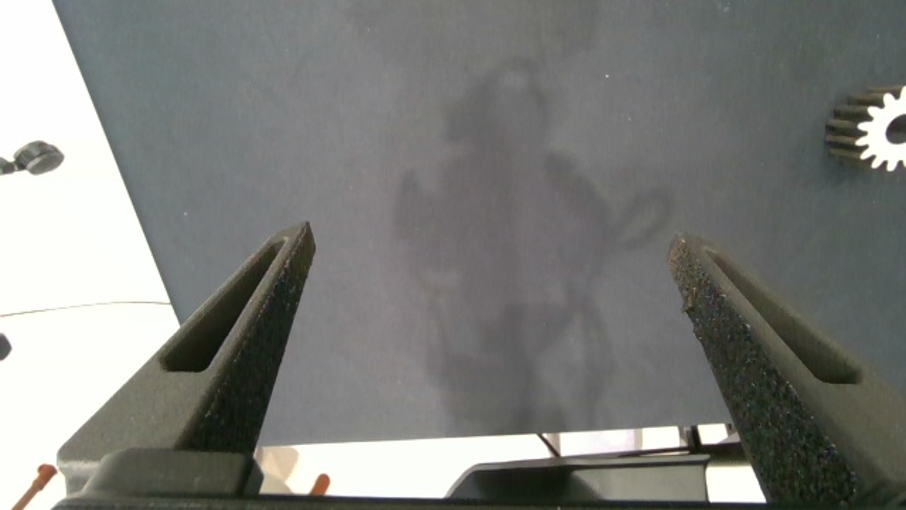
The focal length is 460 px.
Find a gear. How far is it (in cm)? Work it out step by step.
Position in the image: (867, 126)
Endpoints: (865, 94), (865, 166)
Span in pixels = 166 - 94 = 72 px
Actual span: about 4.0 cm
Distance from the camera = focal length * actual span / span in pixels = 460 * 4.0 / 72 = 25.6 cm
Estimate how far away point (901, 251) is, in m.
0.284
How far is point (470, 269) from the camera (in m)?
0.316
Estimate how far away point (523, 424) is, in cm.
35.7
